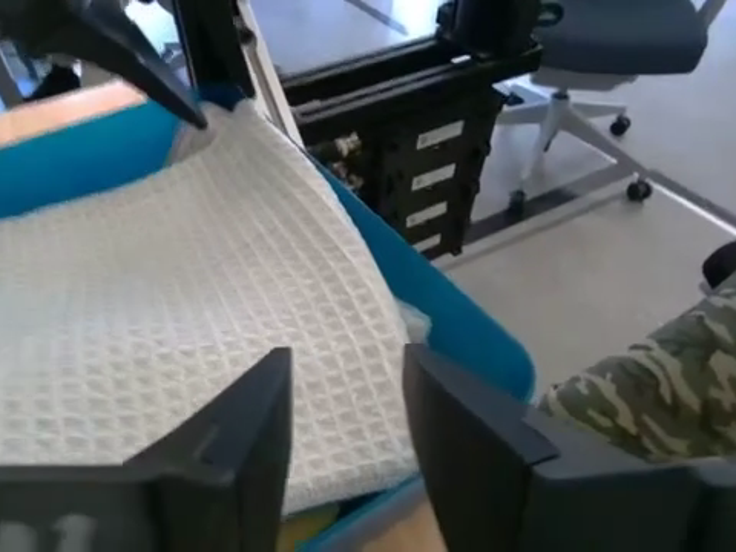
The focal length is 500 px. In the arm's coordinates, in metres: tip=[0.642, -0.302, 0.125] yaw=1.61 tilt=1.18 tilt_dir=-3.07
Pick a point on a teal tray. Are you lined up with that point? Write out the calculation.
Teal tray: at (34, 175)
Going straight down, the gripper lands at: (348, 550)
Offset right in the image ≈ -0.162 m
Offset up in the image ≈ 0.174 m
Image right, in the arm's axes = (cos(yaw), sin(yaw)) = (cos(1.61), sin(1.61)) = (-0.039, 0.999)
Image up, in the arm's axes = (-sin(yaw), cos(yaw)) = (-0.999, -0.039)
Move = offset right × image right + offset up × image up = -0.162 × (-0.039, 0.999) + 0.174 × (-0.999, -0.039) = (-0.168, -0.169) m
New position = tip + move = (0.642, -0.302) + (-0.168, -0.169) = (0.474, -0.471) m
Length of the move = √((-0.168)² + (-0.169)²) = 0.238 m
Lined up (within 0.02 m)? 0.238 ≥ 0.02, so no
